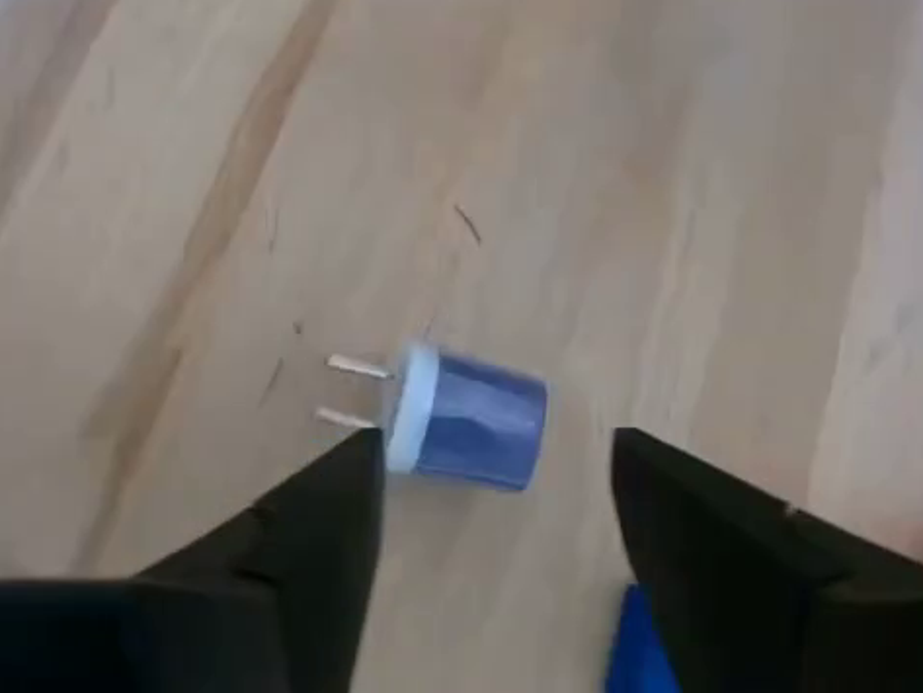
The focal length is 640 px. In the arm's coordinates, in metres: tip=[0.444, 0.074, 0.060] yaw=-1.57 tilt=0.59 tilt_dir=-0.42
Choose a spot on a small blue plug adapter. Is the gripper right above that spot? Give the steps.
Small blue plug adapter: pixel (471, 420)
Spot straight below the gripper: (442, 453)
Error right in the image: about 0.007 m
Error up in the image: about 0.007 m
Image right, in the arm's axes = (cos(yaw), sin(yaw)) = (cos(-1.57), sin(-1.57)) = (0.001, -1.000)
Image up, in the arm's axes = (-sin(yaw), cos(yaw)) = (1.000, 0.001)
Move = error right * image right + error up * image up = 0.007 * (0.001, -1.000) + 0.007 * (1.000, 0.001) = (0.007, -0.007) m
New position = tip + move = (0.444, 0.074) + (0.007, -0.007) = (0.451, 0.067) m
Length of the move = sqrt(0.007^2 + (-0.007)^2) = 0.010 m
Lined up (within 0.02 m)? 0.010 < 0.02, so yes
